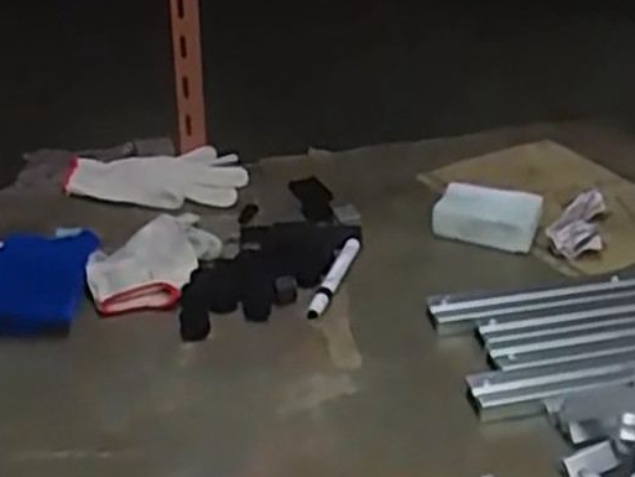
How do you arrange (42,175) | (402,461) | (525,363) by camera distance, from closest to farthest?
(402,461) → (525,363) → (42,175)

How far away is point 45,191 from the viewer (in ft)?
3.78

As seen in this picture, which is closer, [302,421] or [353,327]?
[302,421]

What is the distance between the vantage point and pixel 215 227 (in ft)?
3.53

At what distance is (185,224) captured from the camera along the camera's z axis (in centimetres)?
103.1

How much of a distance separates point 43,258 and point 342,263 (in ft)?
1.02

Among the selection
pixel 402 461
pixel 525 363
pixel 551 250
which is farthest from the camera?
pixel 551 250

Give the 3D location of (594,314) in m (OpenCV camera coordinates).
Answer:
(0.263, 0.072, 0.887)

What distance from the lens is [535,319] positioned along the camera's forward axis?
886 mm

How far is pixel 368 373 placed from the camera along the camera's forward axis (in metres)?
0.86

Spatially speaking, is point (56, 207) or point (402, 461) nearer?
point (402, 461)

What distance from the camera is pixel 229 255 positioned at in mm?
1036

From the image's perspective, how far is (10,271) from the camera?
0.99 meters

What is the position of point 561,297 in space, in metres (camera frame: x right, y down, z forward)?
(0.237, 0.058, 0.912)

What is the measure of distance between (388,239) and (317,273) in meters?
0.12

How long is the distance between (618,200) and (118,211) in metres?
0.60

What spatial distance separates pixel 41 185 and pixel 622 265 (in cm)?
68.1

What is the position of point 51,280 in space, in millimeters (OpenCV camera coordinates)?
(-264, 41, 955)

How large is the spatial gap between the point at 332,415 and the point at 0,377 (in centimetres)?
31.3

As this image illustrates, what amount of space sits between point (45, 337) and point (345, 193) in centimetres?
39.9

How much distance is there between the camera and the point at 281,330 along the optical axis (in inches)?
36.09

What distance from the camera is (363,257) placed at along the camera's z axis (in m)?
1.03

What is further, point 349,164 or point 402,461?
point 349,164
